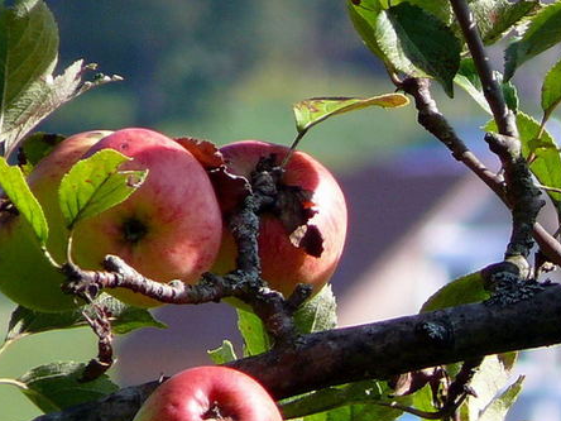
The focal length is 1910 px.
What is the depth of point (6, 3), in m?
0.84
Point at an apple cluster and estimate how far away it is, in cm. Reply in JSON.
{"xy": [171, 219], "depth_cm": 75.9}
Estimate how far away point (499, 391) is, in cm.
93.8
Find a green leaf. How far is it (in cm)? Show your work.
Pixel: (78, 319)
Endpoints: (9, 323), (163, 324)
Size in pixels = sqrt((163 - 9)**2 + (324 - 323)**2) = 154 px
Actual size ~ 7.2 cm
Depth = focal length * actual size / size in pixels = 1910 * 7.2 / 154 = 89.3 cm
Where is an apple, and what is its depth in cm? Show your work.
Pixel: (23, 243)
Endpoints: (18, 304), (68, 137)
Size in pixels = sqrt((68 - 18)**2 + (304 - 137)**2) = 174 px
Actual size ~ 7.1 cm
Depth = focal length * actual size / size in pixels = 1910 * 7.1 / 174 = 77.9 cm
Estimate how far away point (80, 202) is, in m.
0.71
